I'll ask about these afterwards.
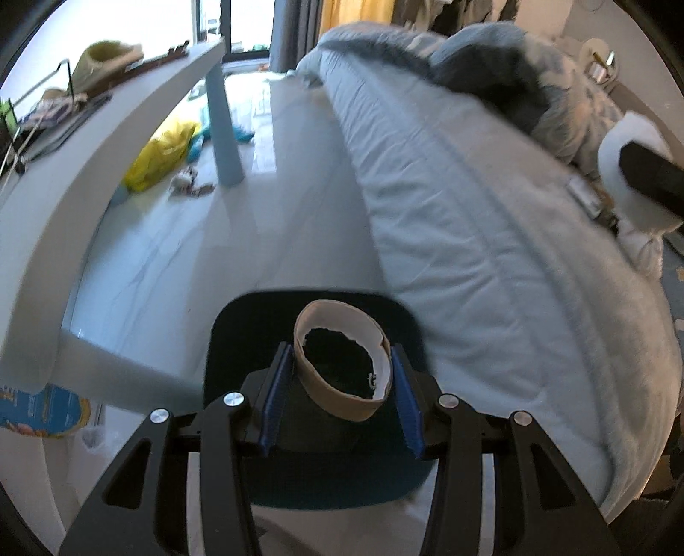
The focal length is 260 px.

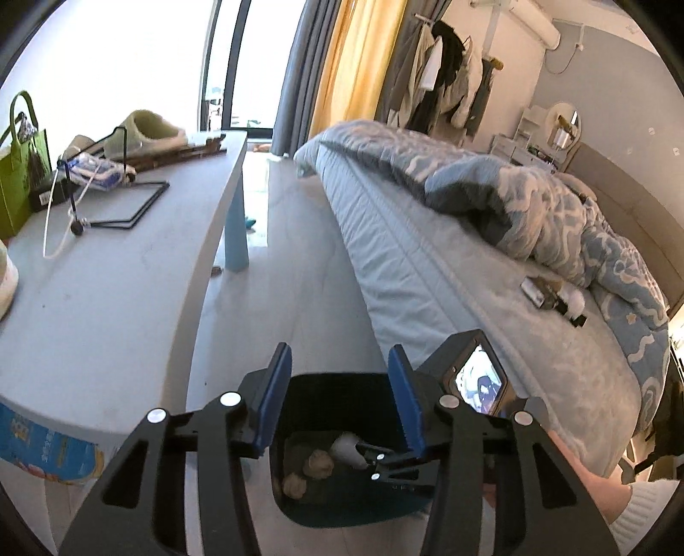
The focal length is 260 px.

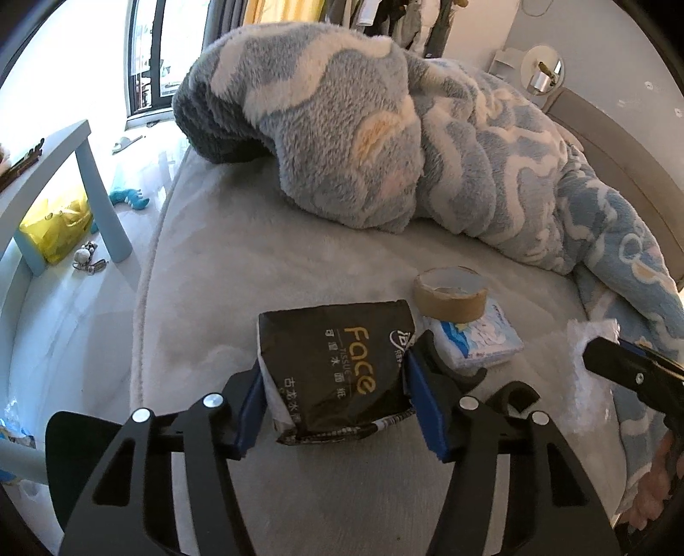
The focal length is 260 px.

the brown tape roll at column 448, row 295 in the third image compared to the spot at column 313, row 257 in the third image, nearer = brown tape roll at column 448, row 295 in the third image
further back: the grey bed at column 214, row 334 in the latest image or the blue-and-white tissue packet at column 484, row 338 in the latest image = blue-and-white tissue packet
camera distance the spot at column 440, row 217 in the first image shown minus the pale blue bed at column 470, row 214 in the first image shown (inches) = 1.4
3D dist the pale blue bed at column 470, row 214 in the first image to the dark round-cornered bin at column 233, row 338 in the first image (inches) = 10.5
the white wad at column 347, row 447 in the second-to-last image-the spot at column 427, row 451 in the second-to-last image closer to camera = spot at column 427, row 451 in the second-to-last image
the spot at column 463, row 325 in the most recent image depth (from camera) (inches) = 6.2
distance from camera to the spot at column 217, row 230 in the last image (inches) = 6.8
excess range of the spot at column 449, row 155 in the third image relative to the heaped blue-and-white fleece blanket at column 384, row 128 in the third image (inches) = 1.6
